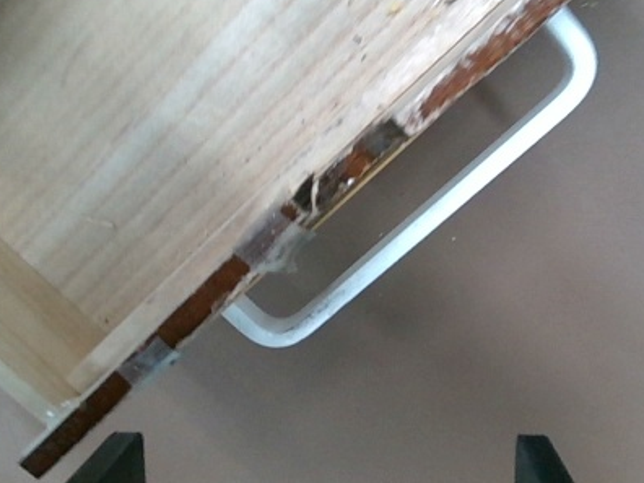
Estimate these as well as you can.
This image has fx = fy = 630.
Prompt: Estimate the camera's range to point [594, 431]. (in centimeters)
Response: 39.5 cm

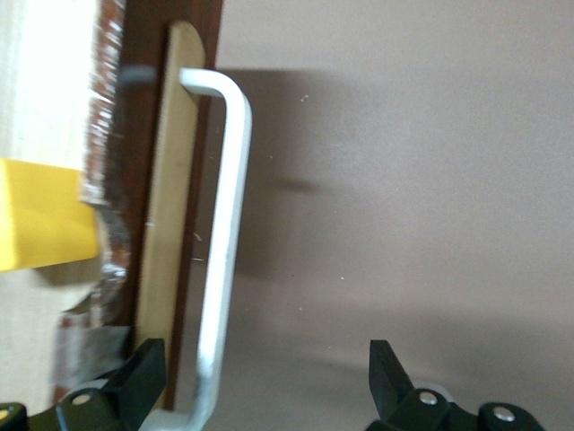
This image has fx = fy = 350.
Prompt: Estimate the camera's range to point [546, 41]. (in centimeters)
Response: 24.4 cm

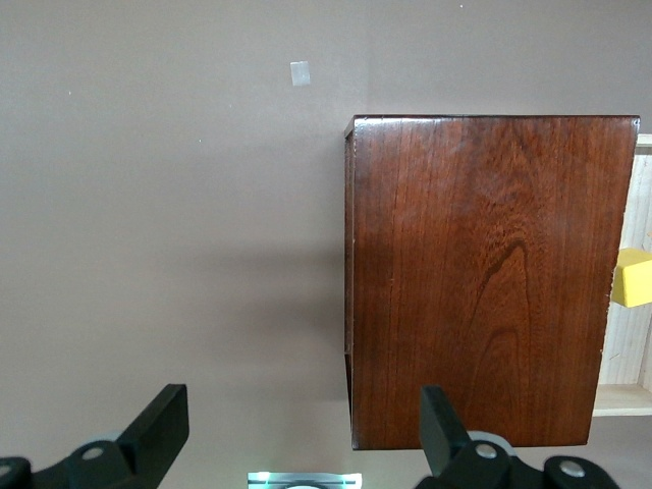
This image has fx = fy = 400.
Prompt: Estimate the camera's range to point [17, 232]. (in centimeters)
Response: 57.6 cm

